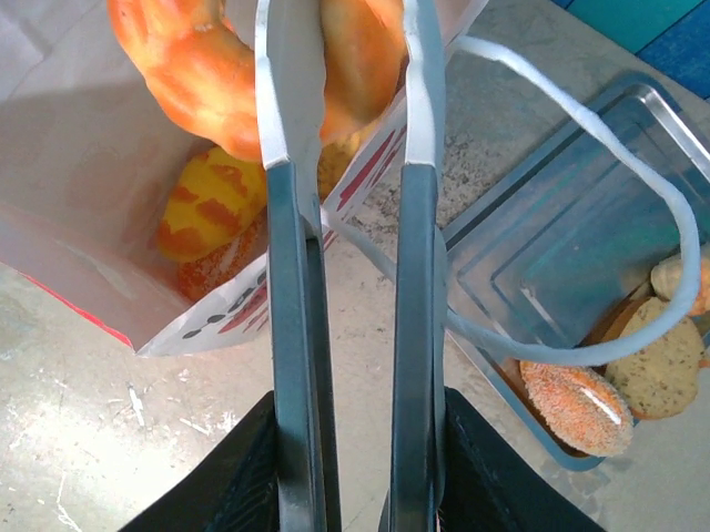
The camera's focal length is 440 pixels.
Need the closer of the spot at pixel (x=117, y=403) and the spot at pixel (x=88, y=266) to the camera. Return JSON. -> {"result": "spot at pixel (x=88, y=266)"}
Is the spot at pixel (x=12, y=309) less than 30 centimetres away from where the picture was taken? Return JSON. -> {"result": false}
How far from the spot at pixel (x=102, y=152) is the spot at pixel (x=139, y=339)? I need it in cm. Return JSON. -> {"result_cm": 14.3}
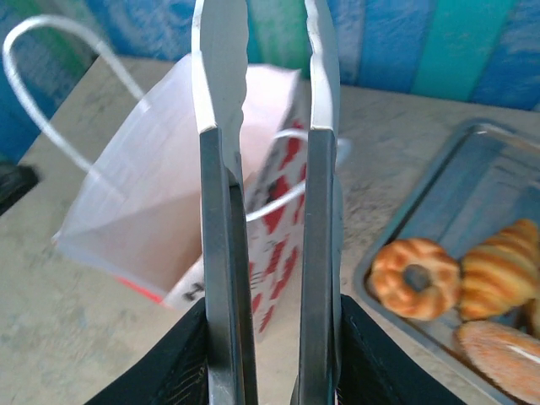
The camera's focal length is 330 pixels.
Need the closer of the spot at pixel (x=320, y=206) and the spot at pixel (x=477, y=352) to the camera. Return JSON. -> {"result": "spot at pixel (x=320, y=206)"}
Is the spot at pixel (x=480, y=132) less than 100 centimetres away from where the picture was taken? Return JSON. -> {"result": true}
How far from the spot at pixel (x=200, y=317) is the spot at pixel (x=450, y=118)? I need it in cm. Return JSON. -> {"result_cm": 57.5}
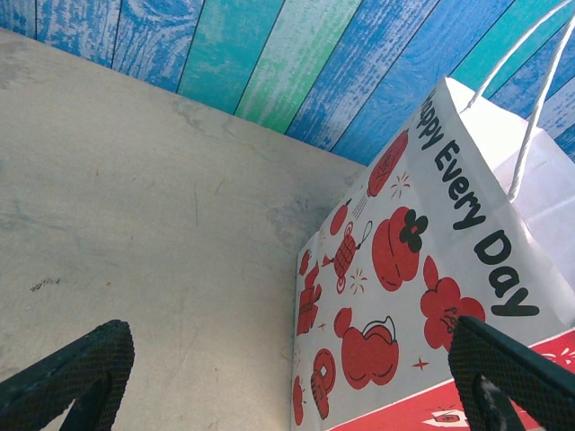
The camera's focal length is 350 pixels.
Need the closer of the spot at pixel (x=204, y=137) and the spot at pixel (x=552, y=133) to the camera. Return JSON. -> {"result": "spot at pixel (x=204, y=137)"}
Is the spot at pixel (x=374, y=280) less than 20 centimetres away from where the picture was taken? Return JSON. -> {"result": false}
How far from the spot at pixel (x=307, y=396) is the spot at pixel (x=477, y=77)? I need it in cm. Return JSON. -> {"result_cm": 54.5}
